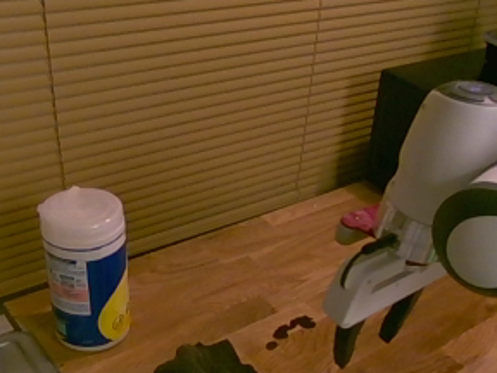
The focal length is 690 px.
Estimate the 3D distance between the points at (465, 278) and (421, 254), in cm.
12.2
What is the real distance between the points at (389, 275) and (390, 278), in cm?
1.6
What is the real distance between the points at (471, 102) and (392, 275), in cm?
20.0
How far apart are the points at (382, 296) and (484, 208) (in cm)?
20.3
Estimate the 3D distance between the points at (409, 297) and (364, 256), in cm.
16.8
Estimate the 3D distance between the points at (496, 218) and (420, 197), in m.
0.131
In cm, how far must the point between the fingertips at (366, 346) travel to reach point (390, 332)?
4.0
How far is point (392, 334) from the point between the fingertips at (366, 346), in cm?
4.1
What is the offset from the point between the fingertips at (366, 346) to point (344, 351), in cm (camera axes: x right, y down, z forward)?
-3.2, 0.0, -4.2
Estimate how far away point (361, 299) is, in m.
0.702
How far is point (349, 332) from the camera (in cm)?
77.8
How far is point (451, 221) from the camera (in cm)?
57.7
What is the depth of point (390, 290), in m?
0.741
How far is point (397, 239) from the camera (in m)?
0.704
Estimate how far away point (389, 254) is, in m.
0.712
